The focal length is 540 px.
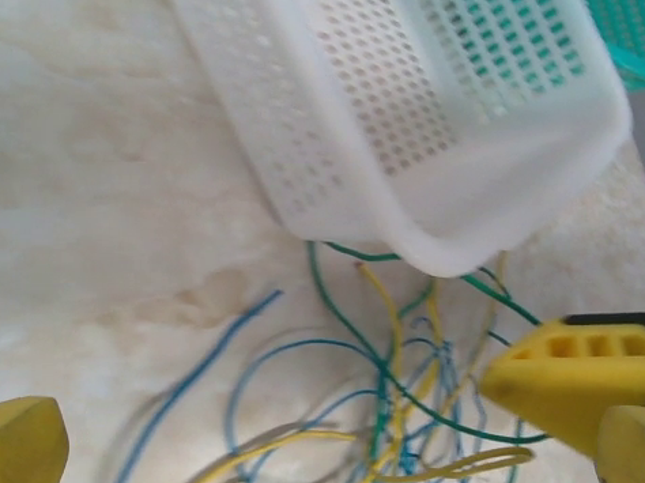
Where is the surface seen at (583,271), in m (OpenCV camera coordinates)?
(0.235, 0.027, 0.479)

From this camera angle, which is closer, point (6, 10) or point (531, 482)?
point (6, 10)

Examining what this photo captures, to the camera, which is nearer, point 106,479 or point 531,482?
point 106,479

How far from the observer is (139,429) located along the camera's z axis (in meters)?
0.220

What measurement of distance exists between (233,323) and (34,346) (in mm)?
86

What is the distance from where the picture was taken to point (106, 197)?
0.236m

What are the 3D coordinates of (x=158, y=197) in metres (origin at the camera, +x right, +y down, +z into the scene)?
(-0.077, -0.020, 0.250)

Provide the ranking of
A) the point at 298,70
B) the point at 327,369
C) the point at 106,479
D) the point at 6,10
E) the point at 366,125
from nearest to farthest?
the point at 298,70, the point at 106,479, the point at 6,10, the point at 327,369, the point at 366,125

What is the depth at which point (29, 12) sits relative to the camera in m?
0.235

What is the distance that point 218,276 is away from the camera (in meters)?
0.259

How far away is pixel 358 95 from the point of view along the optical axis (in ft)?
1.121

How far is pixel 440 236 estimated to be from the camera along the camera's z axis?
211 millimetres

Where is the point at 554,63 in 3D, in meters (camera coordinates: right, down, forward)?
(0.157, -0.120, 0.356)

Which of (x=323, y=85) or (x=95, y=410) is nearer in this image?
(x=323, y=85)

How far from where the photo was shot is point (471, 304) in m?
0.371

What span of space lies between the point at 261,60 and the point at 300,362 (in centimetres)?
14.8

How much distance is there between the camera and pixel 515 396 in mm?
187

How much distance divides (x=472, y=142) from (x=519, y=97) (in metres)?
0.044

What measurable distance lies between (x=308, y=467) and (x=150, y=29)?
0.763ft

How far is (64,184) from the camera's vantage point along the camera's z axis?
22.6cm

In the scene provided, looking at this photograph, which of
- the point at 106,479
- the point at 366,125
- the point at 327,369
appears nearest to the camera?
the point at 106,479

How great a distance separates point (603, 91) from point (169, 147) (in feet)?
0.895

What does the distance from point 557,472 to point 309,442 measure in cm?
21.8
